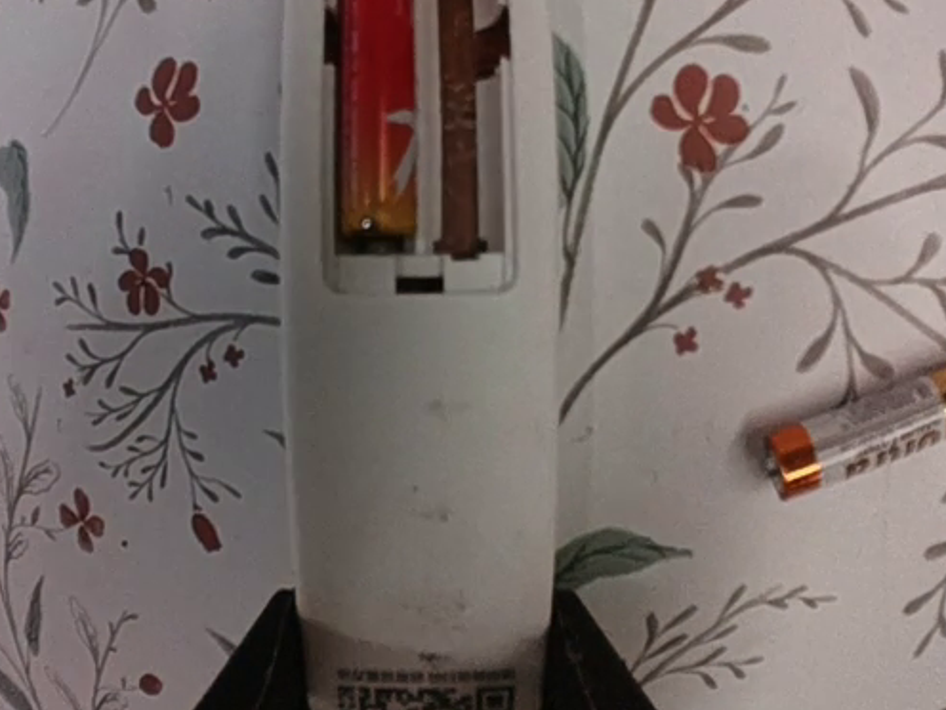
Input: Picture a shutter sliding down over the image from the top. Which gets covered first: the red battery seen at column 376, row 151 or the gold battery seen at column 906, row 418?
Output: the red battery
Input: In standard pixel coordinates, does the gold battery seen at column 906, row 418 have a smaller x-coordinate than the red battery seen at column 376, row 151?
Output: no
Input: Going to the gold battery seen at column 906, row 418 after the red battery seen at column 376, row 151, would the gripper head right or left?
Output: right
